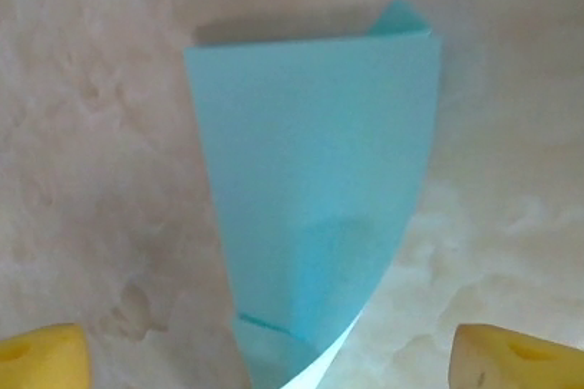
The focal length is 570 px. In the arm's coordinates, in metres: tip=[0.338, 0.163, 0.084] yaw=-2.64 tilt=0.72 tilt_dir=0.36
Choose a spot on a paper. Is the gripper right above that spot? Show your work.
Paper: at (316, 127)
Spot straight below the gripper: (458, 199)
Error right in the picture ≈ -0.044 m
Error up in the picture ≈ 0.011 m
Picture right, in the arm's axes = (cos(yaw), sin(yaw)) = (cos(-2.64), sin(-2.64)) = (-0.877, -0.481)
Picture up, in the arm's axes = (-sin(yaw), cos(yaw)) = (0.481, -0.877)
Move = error right * picture right + error up * picture up = -0.044 * (-0.877, -0.481) + 0.011 * (0.481, -0.877) = (0.044, 0.012) m
Goal = tip + move = (0.338, 0.163) + (0.044, 0.012) = (0.382, 0.175) m
Length of the move = sqrt(0.044^2 + 0.012^2) = 0.046 m
Lined up (within 0.02 m)? 0.046 >= 0.02, so no
